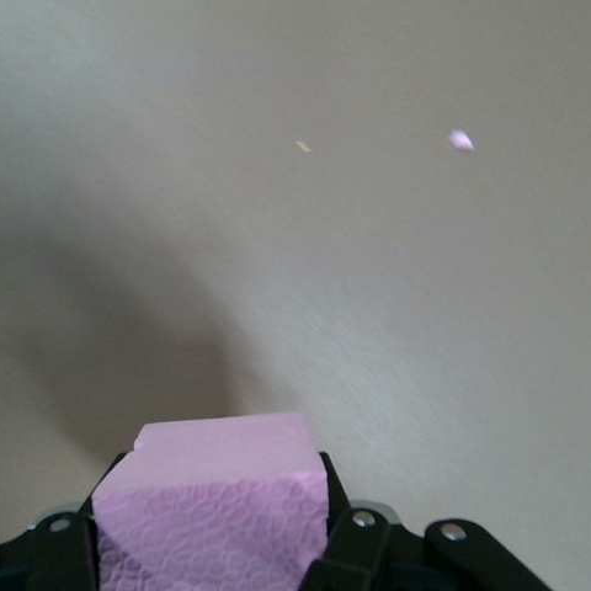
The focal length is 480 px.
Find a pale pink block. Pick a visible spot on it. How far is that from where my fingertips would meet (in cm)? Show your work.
Where the fingertips would meet: at (223, 470), depth ~ 16.4 cm
Pale pink block: at (216, 504), depth ~ 11.8 cm
Forward = object depth - fingertip depth = 11.8 - 16.4 = -4.6 cm
Right of the fingertips ~ 0.1 cm
Down from the fingertips ~ -0.8 cm
Total distance = sqrt(forward**2 + right**2 + down**2) = sqrt((-4.6)**2 + 0.1**2 + (-0.8)**2) = 4.7 cm
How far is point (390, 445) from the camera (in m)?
0.242
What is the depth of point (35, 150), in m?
0.225
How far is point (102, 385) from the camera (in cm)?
22.9
